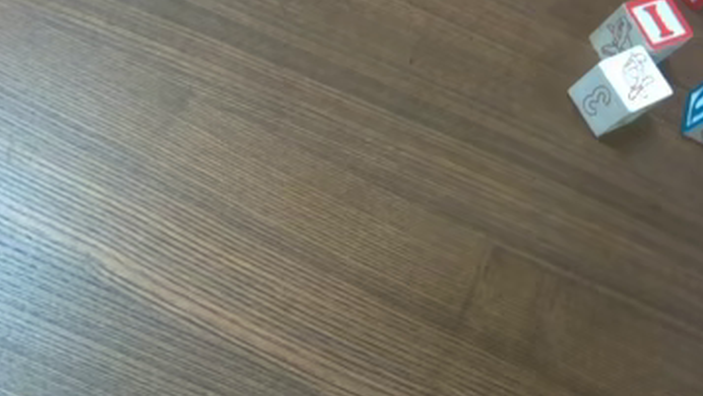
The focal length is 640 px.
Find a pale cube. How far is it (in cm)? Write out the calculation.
Location: (619, 91)
Opposite edges: (601, 61), (637, 118)
Size in the image = sqrt((637 - 601)**2 + (118 - 61)**2) = 67 px
True size ~ 3.3 cm
Depth = focal length * true size / size in the image = 640 * 3.3 / 67 = 31.5 cm
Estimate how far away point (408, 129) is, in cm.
31.9
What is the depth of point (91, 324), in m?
0.267
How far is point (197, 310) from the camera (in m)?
0.276
